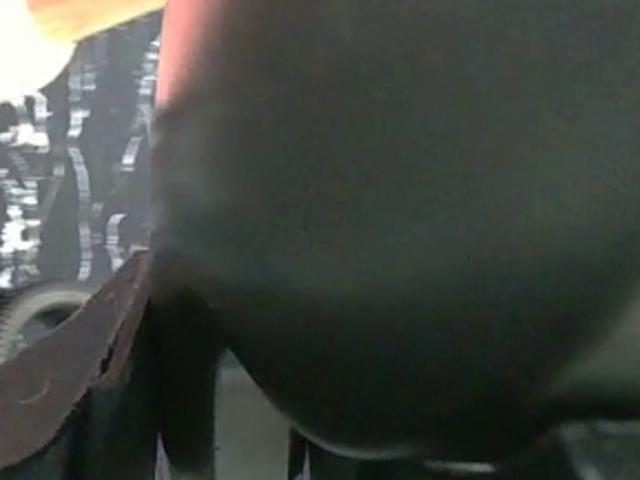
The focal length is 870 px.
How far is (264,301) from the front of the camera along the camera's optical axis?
79mm

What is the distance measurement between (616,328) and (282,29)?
0.036m

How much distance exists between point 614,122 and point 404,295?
0.021 m

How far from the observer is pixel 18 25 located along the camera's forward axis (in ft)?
1.247

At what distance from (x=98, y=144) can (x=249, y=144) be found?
16.36 inches

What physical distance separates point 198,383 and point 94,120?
1.314 ft

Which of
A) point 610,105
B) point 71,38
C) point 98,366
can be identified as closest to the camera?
point 610,105

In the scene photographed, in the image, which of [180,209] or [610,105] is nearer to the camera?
[610,105]

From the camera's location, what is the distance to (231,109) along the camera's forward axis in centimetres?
7.9

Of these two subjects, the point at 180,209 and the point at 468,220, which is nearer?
the point at 468,220

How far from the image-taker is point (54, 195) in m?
0.425

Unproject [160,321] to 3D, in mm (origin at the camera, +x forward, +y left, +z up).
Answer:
(106, 20, -10)

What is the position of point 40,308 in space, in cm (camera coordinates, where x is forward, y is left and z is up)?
(37.6, 12.3, -3.0)

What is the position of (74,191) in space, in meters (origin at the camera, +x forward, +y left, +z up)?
(0.442, 0.129, 0.025)

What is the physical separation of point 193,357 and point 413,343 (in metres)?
0.038

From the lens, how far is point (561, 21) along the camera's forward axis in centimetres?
5.2

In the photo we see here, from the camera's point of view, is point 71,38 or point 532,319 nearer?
point 532,319

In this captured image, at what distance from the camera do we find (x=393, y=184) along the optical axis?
0.064 meters

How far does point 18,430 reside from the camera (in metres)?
0.072

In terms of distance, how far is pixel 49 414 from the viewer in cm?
7.6

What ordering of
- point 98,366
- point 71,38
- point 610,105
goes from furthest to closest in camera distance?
point 71,38, point 98,366, point 610,105

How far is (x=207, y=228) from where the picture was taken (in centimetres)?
8.5

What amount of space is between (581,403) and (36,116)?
406mm
